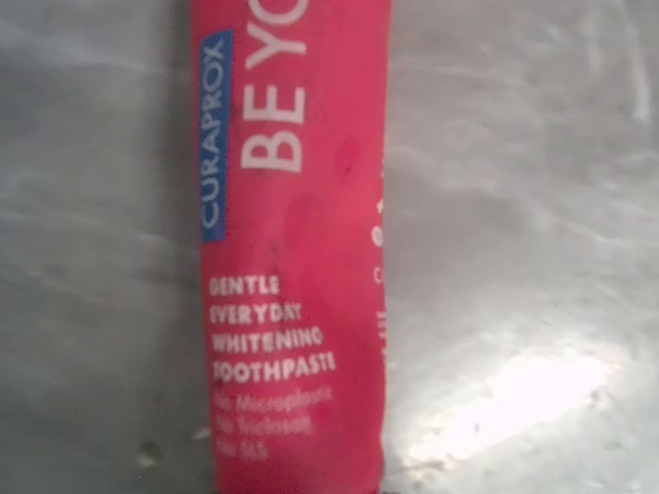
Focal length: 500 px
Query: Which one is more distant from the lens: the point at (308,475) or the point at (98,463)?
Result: The point at (98,463).
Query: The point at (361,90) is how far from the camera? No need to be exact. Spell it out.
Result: Three inches.
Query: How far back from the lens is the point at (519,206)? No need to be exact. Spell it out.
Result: Four inches.
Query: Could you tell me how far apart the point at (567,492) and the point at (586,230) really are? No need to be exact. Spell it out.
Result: Two inches.
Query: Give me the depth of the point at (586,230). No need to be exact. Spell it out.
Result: Four inches.
